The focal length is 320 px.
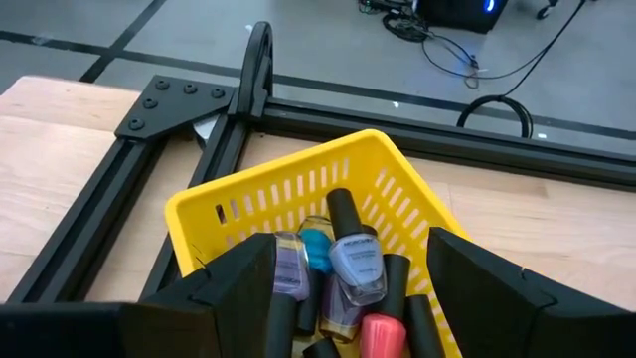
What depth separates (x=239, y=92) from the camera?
0.21 m

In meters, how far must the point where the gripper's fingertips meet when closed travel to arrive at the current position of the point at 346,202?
0.07

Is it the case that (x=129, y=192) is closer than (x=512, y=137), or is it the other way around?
(x=129, y=192)

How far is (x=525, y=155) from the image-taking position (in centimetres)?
23.2

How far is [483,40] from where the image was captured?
81.19 inches

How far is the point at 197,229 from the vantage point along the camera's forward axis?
0.488 ft

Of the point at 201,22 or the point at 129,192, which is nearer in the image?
the point at 129,192

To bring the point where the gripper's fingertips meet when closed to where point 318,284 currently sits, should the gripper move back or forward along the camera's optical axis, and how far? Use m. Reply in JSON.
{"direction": "forward", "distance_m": 0.048}

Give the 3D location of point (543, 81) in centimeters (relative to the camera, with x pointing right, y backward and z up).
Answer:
(130.2, -186.6, 59.3)

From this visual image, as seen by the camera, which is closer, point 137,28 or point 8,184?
point 8,184

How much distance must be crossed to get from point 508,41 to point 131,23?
2309 mm

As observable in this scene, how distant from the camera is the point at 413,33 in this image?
199.7 centimetres

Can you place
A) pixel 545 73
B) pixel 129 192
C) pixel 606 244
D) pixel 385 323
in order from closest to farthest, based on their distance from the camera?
pixel 385 323 < pixel 129 192 < pixel 606 244 < pixel 545 73

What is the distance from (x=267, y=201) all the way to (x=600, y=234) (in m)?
0.23

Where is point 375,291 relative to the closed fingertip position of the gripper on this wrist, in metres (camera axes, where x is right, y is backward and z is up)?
(0.015, -0.038, -0.031)

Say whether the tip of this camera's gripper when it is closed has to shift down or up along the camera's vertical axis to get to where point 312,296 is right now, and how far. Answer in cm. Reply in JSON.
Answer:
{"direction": "down", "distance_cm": 3.5}

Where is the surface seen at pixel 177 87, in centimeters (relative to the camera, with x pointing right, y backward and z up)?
(-10.1, -22.7, 6.7)

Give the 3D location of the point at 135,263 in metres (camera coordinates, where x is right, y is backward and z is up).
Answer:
(-0.102, -0.177, -0.045)

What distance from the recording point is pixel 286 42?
184.1 cm

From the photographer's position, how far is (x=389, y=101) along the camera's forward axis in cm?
161.6

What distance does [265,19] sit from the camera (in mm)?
1953

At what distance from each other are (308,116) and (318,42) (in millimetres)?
1815

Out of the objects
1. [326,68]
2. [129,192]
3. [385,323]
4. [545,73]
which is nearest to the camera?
[385,323]

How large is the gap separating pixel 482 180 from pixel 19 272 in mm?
289

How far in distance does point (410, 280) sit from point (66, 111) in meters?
0.27

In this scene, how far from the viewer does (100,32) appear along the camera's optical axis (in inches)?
67.54

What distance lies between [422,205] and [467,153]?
0.10 metres
